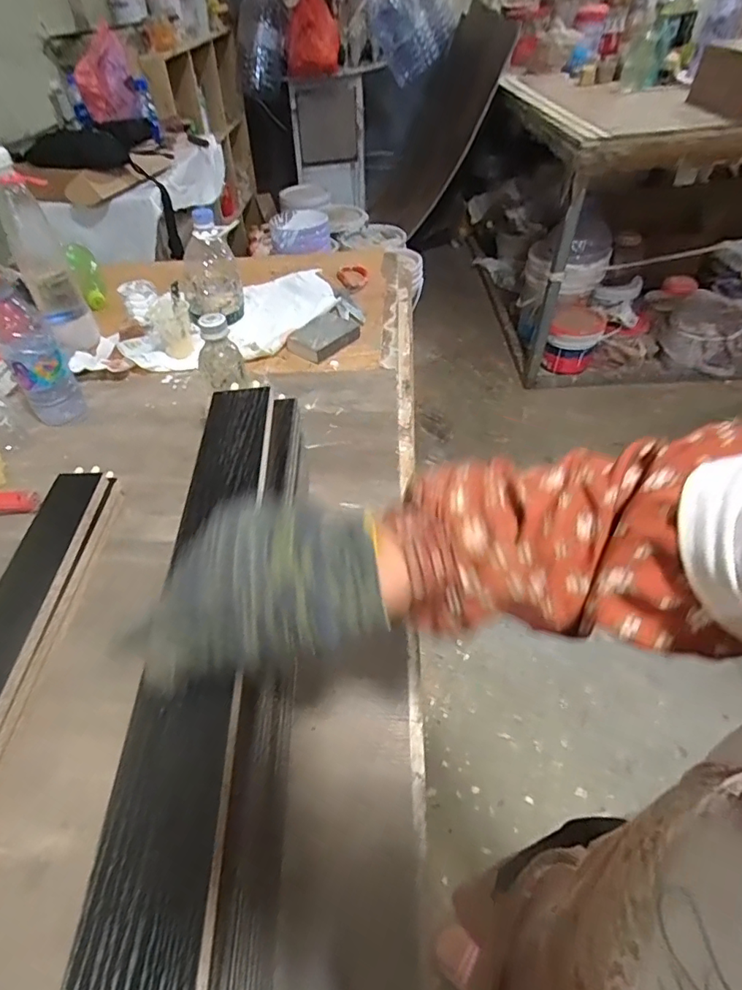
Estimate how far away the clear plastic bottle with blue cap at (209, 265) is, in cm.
85.2
